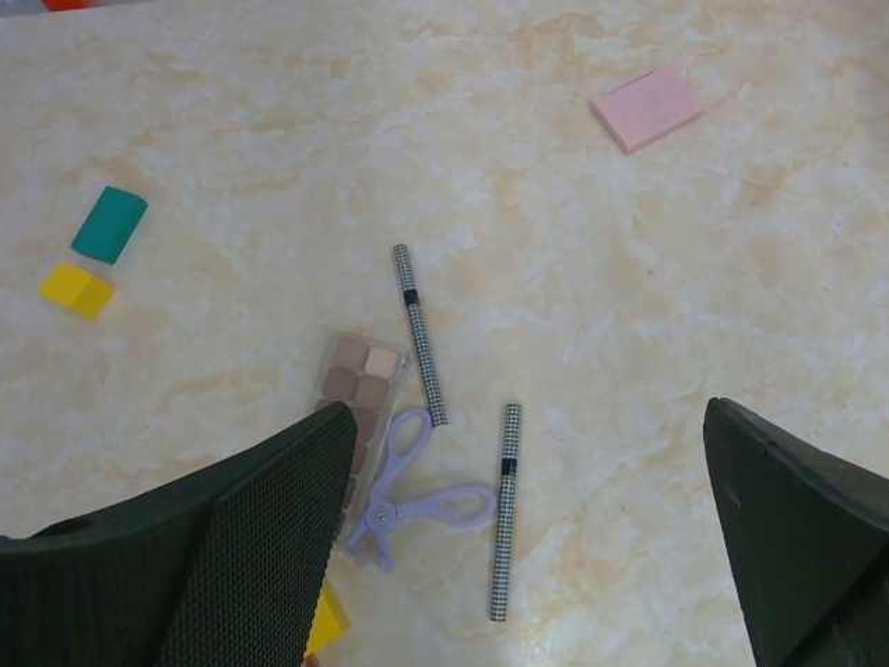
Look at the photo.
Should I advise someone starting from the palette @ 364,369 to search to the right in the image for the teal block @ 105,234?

No.

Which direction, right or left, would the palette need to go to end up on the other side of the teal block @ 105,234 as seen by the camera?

Left.

